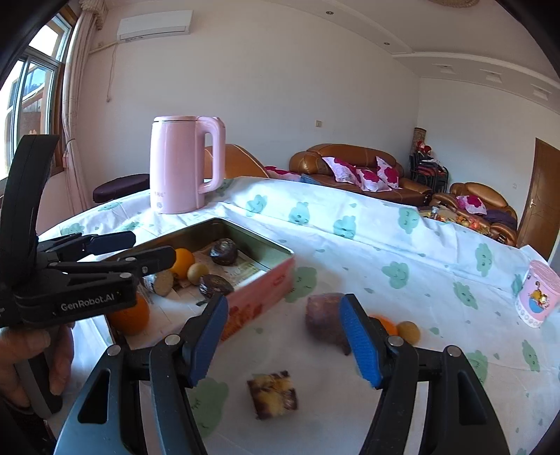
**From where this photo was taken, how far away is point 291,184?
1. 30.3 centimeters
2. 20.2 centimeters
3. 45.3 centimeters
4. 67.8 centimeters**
3

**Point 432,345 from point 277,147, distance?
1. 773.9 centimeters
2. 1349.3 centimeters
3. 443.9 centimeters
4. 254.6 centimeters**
4

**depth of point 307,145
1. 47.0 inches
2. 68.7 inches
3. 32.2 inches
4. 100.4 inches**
4

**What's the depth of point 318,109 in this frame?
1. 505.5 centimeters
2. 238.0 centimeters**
2

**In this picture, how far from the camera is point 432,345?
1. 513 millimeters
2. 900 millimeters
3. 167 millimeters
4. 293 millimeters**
3

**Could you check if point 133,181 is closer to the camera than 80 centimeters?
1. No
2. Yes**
1

